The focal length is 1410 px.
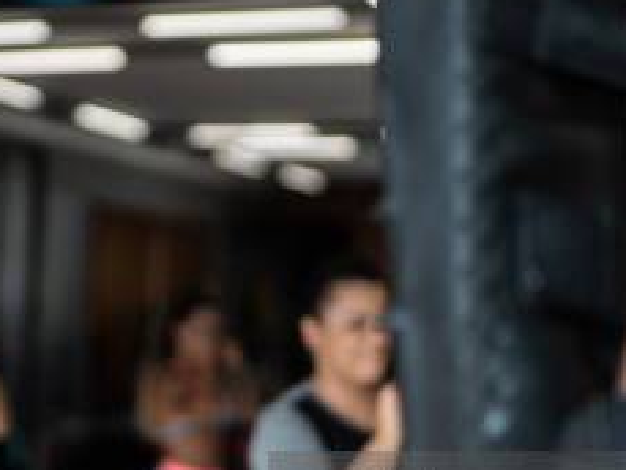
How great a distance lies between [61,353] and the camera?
1182 cm

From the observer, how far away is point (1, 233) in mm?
10552

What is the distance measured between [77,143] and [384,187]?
39.0 ft

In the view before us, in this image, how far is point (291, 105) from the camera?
1048 cm

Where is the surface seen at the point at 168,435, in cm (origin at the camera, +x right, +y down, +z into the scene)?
(-59, 82, 571)

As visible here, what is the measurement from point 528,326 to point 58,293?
38.4 feet

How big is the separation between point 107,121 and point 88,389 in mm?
2341

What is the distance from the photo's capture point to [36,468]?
33.5 feet

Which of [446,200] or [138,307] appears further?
[138,307]

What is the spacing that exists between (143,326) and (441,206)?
13.0 metres

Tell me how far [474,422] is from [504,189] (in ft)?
0.23

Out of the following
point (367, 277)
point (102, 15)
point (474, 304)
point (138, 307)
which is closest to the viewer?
point (474, 304)

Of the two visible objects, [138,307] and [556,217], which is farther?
[138,307]

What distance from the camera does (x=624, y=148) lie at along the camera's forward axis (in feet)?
1.55

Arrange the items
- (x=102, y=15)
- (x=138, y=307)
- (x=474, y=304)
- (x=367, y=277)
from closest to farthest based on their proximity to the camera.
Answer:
(x=474, y=304), (x=367, y=277), (x=102, y=15), (x=138, y=307)

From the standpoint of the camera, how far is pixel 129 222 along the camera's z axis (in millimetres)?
13253

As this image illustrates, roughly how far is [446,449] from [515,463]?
0.8 inches

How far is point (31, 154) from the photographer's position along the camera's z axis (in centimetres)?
1117

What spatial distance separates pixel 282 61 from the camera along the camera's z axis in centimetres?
867

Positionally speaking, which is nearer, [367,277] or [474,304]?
[474,304]

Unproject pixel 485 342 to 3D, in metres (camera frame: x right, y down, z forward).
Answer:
(0.05, 0.03, 0.42)

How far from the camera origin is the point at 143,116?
37.8 feet

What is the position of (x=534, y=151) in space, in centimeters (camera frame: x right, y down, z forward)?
(7, -2, 44)
